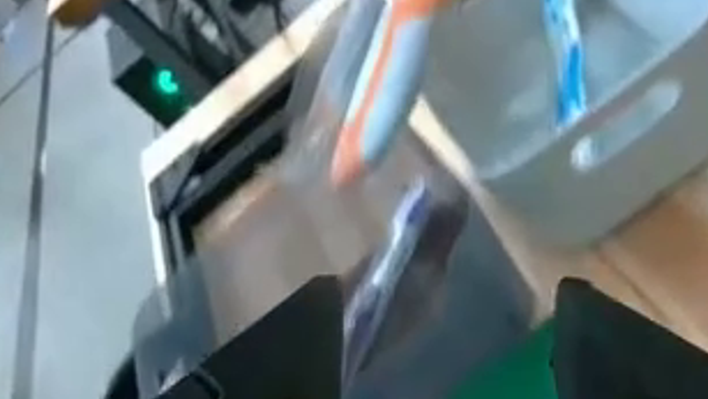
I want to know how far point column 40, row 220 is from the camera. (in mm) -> The depth is 3417 millimeters.
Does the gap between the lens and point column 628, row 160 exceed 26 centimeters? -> yep
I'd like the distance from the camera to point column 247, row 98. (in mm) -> Roughly 709 millimeters from the viewpoint.
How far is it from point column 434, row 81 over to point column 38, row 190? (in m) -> My estimate is 3.514 meters.
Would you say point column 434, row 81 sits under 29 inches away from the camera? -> yep
